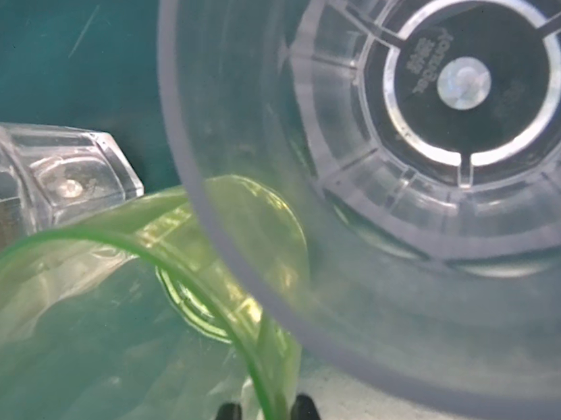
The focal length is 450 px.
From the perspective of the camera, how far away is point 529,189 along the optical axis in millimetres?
131

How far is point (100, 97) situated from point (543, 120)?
15.8cm

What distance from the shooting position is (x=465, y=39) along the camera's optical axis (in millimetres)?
129

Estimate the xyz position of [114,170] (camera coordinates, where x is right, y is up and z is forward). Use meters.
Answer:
(-0.064, 0.015, 0.170)

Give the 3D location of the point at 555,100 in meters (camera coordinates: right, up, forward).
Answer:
(0.074, 0.028, 0.125)

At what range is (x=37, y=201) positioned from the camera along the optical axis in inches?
5.21

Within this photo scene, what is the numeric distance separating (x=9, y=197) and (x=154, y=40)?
0.08m

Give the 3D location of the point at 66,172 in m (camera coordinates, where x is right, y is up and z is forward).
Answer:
(-0.071, 0.012, 0.147)

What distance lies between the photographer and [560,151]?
12.7 cm

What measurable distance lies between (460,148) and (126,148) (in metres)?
0.12

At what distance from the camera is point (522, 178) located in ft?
0.43

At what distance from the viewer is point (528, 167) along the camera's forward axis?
0.13 meters

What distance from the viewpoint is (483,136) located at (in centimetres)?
13.3

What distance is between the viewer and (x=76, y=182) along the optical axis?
0.15m

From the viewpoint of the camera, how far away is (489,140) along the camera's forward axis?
5.20 inches
